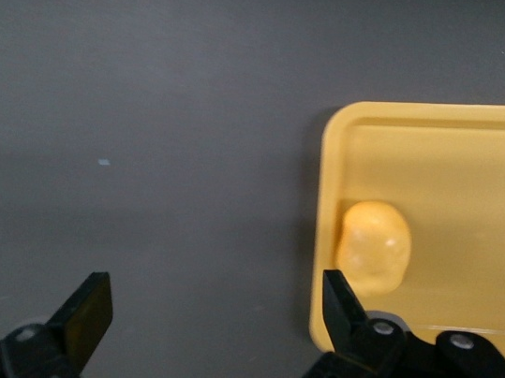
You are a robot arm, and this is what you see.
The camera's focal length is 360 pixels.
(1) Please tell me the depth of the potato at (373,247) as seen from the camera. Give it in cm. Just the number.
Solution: 32
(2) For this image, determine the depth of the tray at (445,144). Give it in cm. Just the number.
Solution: 35
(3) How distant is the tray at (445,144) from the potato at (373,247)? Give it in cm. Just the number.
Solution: 13
